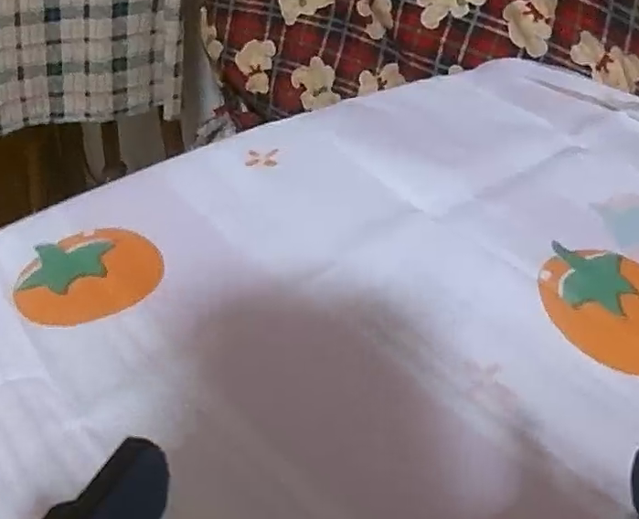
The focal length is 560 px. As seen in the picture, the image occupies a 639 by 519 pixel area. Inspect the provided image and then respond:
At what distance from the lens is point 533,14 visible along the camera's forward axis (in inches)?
18.96

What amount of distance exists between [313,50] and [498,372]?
572 millimetres

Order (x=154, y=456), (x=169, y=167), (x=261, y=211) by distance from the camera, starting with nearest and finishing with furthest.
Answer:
(x=154, y=456) → (x=261, y=211) → (x=169, y=167)

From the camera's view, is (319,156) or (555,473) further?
(319,156)

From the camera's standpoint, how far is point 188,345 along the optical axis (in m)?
0.189

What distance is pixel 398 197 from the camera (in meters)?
0.272

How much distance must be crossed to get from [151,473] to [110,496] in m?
0.015

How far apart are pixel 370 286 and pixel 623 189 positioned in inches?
8.02

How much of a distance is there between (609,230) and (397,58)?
1.303ft

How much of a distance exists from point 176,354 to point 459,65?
0.480m

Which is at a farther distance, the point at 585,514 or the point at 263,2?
the point at 263,2

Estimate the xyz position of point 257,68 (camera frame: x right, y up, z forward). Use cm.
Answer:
(-8.8, 25.4, 71.7)

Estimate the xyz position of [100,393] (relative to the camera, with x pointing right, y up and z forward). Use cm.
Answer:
(-7.3, -4.2, 17.0)

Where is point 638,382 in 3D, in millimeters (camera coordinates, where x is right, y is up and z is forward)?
(125, -48, 190)

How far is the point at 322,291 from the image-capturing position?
0.216 metres

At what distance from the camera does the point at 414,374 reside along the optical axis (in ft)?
0.618

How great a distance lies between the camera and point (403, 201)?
0.890 ft

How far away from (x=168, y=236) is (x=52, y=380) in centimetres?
8.5

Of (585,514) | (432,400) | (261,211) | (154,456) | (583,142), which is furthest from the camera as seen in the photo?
(583,142)

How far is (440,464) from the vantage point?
0.527 feet

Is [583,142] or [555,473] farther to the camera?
[583,142]

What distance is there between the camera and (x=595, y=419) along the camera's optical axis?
0.577 feet

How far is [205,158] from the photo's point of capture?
0.286 m
